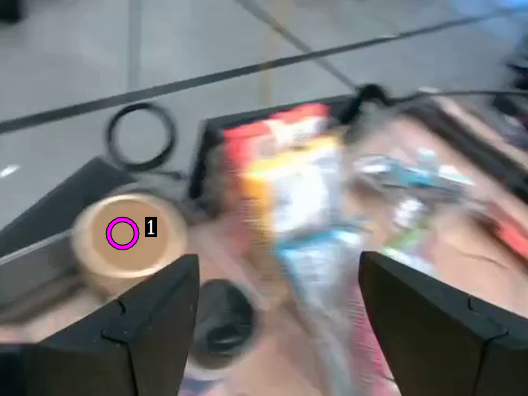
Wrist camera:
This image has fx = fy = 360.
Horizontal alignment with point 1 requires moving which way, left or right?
left
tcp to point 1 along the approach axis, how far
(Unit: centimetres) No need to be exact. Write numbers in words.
nine centimetres
